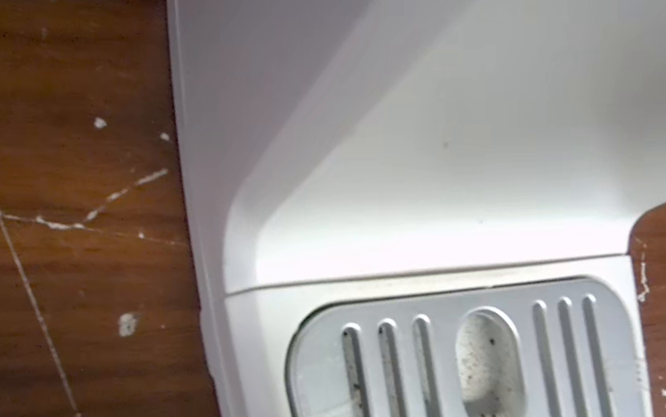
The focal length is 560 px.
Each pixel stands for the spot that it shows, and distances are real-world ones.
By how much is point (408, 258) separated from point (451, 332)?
2.0cm

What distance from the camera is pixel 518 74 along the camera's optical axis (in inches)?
3.25

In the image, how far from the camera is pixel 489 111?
0.090 meters

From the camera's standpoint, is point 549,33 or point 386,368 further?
point 386,368

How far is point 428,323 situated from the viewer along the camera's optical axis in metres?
0.129

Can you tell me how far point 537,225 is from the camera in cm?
14.3

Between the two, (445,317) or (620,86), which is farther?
(445,317)

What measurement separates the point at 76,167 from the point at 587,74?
103 millimetres

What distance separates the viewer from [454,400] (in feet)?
0.416

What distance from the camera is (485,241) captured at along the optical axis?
0.456ft

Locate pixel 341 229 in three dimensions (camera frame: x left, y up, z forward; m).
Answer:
(-0.002, -0.005, 0.120)

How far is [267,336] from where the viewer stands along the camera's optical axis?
112 mm

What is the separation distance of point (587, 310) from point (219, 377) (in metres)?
0.101

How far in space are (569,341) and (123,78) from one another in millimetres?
129

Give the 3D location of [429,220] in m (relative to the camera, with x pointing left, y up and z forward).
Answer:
(-0.022, -0.003, 0.127)

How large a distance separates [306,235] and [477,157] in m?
0.037

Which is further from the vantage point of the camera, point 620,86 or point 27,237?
point 27,237

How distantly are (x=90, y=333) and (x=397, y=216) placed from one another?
0.071 m

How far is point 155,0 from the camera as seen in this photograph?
0.481 ft

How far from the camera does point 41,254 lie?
118 mm

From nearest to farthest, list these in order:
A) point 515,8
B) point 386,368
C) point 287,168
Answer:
point 515,8 < point 287,168 < point 386,368

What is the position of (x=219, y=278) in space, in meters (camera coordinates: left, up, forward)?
(0.024, -0.015, 0.117)

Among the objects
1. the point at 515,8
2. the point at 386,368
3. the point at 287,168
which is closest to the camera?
the point at 515,8
